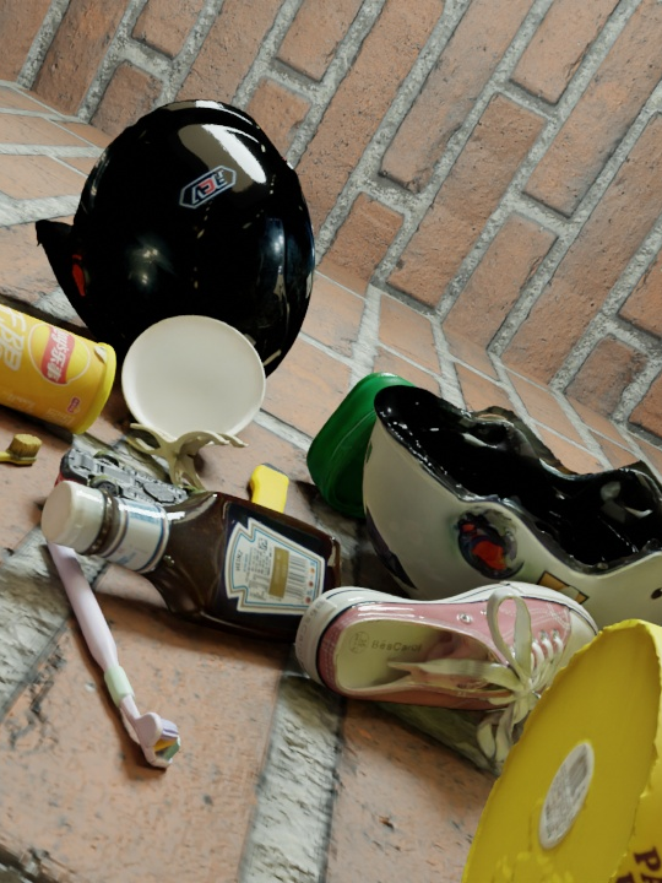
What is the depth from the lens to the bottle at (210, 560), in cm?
66.3
